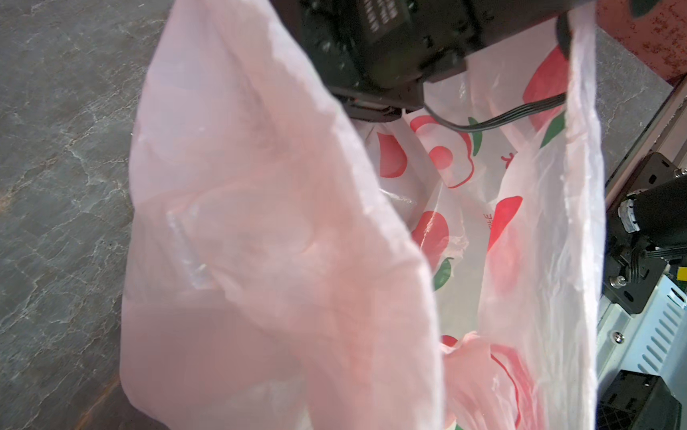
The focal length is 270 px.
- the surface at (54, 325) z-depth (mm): 205
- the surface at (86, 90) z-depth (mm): 272
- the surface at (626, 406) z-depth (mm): 211
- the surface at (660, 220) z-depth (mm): 246
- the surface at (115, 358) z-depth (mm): 202
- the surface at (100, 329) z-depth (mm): 207
